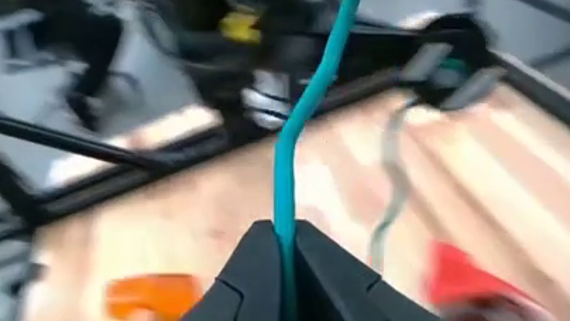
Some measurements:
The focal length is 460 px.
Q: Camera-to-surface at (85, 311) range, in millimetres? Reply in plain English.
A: 545 millimeters.
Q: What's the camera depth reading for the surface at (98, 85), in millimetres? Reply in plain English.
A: The depth is 2544 millimeters.
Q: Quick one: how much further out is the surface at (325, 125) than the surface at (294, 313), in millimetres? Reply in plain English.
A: The gap is 616 millimeters.
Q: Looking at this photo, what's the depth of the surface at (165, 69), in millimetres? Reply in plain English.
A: About 2919 millimeters from the camera.
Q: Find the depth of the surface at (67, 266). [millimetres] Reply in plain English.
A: Its depth is about 617 millimeters.
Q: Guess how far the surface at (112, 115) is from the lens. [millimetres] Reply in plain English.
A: 2645 millimeters or so.
